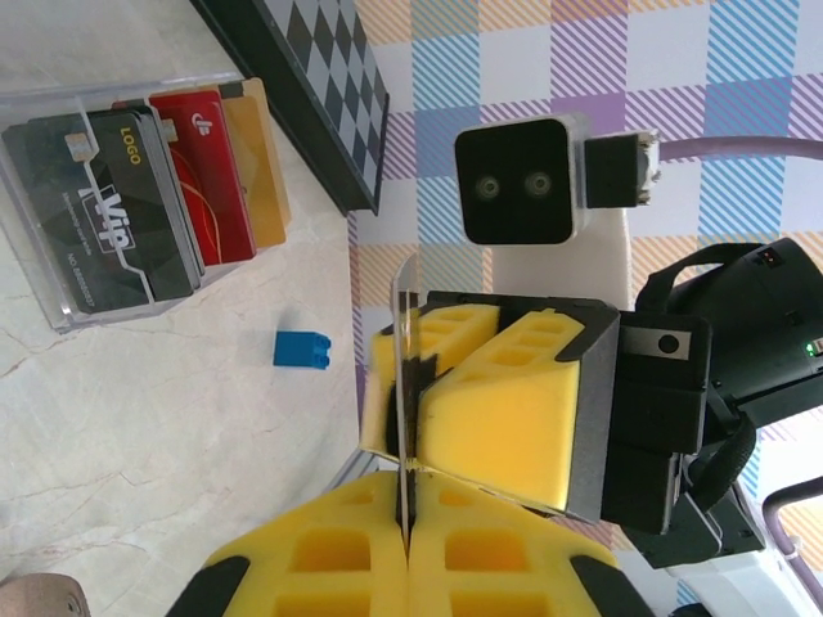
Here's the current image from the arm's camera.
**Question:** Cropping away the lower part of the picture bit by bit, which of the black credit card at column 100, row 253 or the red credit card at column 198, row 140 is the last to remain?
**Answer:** the red credit card

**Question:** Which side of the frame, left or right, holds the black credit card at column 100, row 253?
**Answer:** left

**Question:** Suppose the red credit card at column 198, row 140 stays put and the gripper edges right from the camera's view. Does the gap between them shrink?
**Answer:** no

